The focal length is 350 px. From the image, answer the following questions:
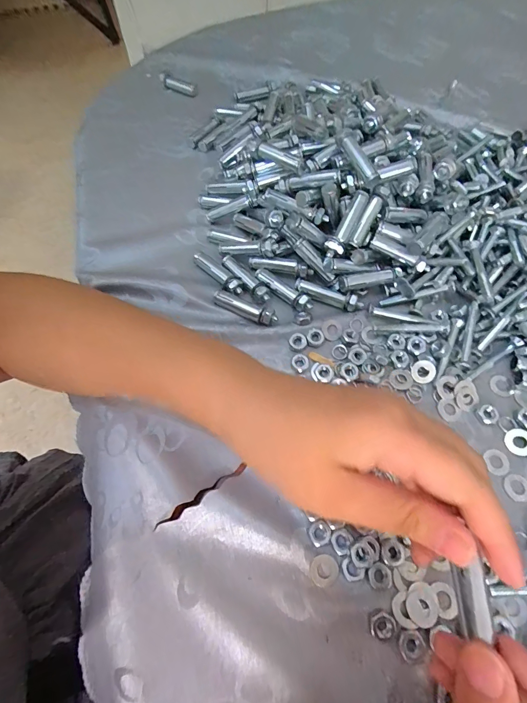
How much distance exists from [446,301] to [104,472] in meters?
0.286

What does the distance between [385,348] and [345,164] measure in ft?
0.490

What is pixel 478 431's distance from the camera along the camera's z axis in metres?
0.246

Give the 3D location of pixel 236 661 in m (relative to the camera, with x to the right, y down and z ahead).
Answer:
(-0.015, 0.163, 0.194)

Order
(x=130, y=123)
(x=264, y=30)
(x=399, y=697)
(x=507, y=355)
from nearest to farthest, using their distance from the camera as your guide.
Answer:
1. (x=399, y=697)
2. (x=507, y=355)
3. (x=130, y=123)
4. (x=264, y=30)

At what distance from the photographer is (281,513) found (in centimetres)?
22.6

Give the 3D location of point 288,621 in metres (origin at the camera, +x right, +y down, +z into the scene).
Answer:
(0.014, 0.148, 0.201)

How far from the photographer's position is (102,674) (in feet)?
0.661

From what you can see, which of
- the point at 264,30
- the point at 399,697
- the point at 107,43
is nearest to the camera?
the point at 399,697

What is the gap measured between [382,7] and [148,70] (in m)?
0.319

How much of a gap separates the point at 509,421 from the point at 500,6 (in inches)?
23.18

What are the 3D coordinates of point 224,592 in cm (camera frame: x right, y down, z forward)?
(-2.2, 13.6, 20.6)

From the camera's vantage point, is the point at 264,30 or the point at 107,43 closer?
the point at 264,30

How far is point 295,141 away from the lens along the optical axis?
30.3 cm

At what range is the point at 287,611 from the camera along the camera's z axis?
0.203 m

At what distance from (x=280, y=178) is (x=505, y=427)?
25.2 centimetres

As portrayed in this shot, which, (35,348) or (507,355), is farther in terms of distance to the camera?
(507,355)

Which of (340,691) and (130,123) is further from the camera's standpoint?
(130,123)

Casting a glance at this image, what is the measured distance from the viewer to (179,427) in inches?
9.73

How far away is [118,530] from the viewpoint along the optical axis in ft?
0.730

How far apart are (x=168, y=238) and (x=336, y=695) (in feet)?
1.089

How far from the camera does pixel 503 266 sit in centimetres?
27.4

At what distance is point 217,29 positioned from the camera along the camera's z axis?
487 mm
